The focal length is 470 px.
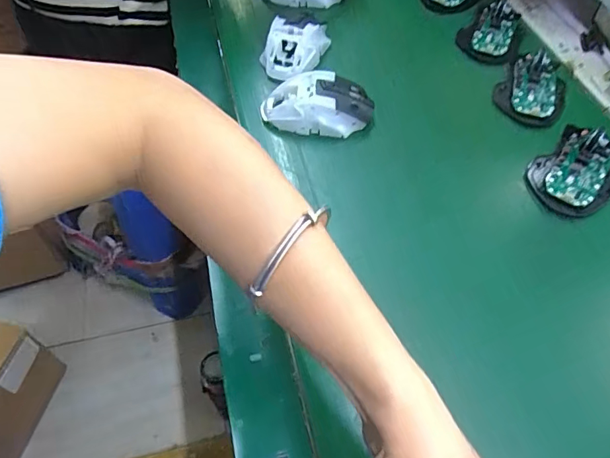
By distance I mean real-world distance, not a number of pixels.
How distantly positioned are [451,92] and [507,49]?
0.341 feet

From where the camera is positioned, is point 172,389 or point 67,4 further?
point 172,389

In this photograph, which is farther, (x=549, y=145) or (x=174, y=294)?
(x=174, y=294)

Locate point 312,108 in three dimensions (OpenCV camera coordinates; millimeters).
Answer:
(7, -123, 481)

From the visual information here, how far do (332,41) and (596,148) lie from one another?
0.33m

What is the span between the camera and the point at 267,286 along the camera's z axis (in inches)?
9.22

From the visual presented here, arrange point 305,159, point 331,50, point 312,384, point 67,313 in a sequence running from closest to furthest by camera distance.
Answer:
point 312,384 → point 305,159 → point 331,50 → point 67,313

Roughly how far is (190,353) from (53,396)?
307mm

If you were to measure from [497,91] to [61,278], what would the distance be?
111.9cm

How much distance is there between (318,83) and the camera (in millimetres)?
487

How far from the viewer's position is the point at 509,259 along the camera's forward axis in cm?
42.5

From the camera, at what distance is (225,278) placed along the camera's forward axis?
390 millimetres

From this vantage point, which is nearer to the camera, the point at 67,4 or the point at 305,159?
the point at 305,159

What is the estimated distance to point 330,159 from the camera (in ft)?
1.56

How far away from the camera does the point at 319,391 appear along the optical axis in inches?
14.17

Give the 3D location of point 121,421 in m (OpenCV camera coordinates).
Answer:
(-0.400, 0.421, 1.030)

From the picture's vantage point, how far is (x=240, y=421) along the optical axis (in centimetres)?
32.9

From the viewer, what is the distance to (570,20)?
2.015ft

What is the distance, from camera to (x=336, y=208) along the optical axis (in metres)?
0.45

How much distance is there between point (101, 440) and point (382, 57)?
0.94 m

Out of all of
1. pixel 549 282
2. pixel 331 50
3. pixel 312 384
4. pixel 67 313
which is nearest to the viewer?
pixel 312 384

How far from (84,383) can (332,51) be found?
92.2cm

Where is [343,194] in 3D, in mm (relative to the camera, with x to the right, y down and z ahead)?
(38, -33, 455)
